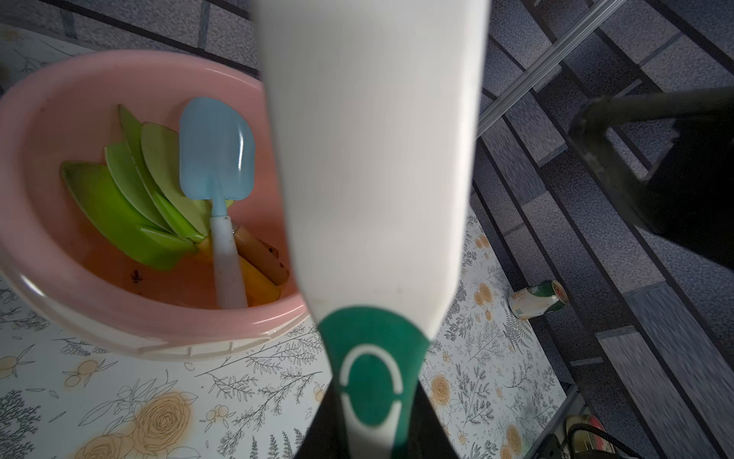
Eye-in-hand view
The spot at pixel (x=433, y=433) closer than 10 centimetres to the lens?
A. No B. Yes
B. Yes
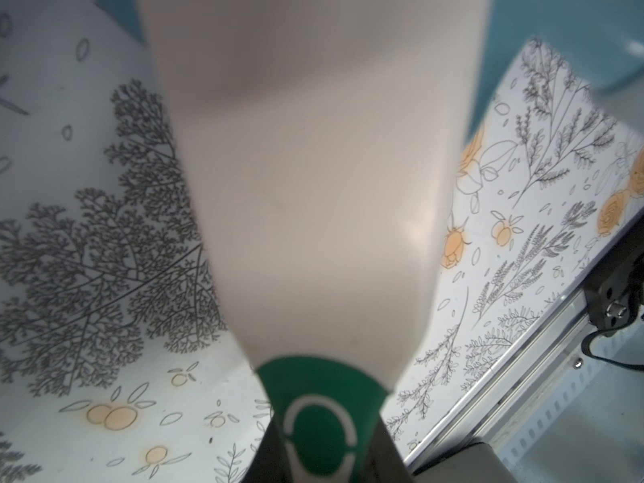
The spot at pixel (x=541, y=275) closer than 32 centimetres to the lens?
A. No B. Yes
B. Yes
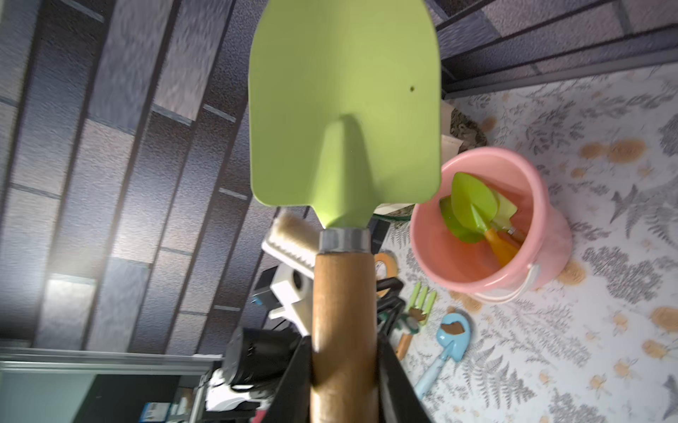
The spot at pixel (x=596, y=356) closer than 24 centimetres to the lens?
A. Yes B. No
B. No
